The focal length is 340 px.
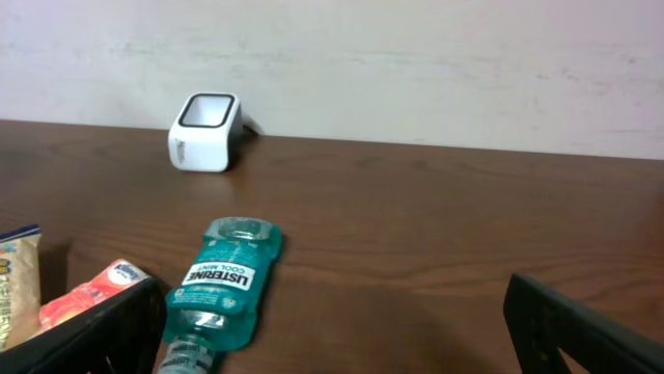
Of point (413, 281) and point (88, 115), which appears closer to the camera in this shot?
point (413, 281)

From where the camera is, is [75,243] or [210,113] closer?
[75,243]

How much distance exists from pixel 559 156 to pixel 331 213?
1.419 ft

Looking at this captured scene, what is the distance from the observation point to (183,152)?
0.483 m

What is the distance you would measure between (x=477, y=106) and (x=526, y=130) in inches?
3.83

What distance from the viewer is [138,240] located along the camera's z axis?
36.6 cm

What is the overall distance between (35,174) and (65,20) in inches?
10.66

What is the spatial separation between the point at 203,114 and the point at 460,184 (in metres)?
0.393

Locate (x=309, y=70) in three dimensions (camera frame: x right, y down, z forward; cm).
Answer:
(-3.2, -19.1, 55.8)

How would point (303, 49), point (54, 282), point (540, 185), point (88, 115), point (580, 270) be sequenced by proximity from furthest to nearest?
point (88, 115), point (303, 49), point (540, 185), point (580, 270), point (54, 282)

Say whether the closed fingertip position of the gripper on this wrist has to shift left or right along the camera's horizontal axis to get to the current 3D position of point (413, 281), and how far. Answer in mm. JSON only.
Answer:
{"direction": "right", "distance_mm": 81}

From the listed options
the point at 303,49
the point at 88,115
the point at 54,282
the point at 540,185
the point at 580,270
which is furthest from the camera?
the point at 88,115

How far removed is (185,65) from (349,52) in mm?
282

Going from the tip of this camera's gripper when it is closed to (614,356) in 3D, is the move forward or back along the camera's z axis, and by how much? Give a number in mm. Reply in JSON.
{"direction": "back", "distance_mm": 34}

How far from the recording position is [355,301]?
11.83 inches

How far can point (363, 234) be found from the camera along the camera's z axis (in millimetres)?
382

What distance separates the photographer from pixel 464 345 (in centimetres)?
26.5

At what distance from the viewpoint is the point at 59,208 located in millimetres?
414

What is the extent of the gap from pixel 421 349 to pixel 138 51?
0.619 m

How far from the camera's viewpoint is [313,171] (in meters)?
0.508

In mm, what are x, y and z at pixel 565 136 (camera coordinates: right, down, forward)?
(404, -83, 568)

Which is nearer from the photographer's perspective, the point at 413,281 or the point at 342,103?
the point at 413,281

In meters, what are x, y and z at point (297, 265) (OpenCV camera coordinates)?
(-0.032, 0.080, 0.338)

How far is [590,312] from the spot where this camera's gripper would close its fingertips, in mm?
61

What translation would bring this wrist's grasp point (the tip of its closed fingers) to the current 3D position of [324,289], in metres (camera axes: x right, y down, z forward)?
(-0.004, 0.061, 0.217)

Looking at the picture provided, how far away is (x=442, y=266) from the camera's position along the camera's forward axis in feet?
1.116

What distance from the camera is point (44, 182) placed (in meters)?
0.467
